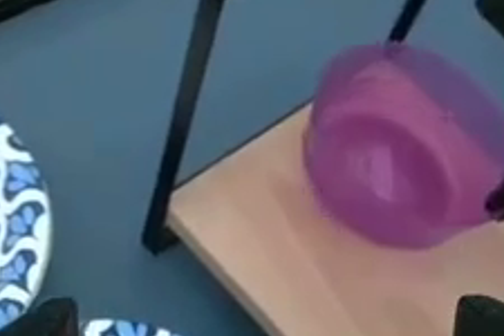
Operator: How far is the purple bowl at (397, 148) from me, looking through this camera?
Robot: ~38.2 cm.
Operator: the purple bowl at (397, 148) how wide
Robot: ~10.3 cm.
